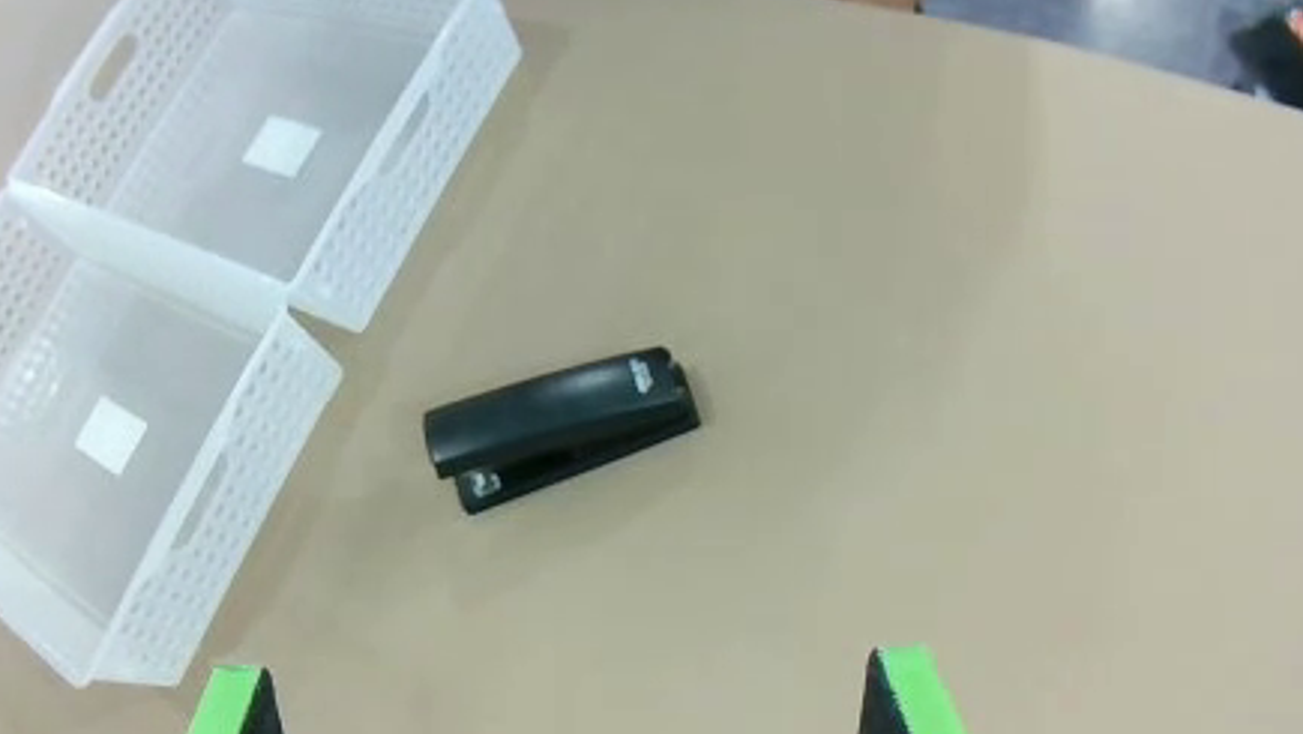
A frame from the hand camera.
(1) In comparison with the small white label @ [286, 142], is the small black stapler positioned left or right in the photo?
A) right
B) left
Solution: A)
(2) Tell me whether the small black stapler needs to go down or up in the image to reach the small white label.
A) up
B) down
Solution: A)
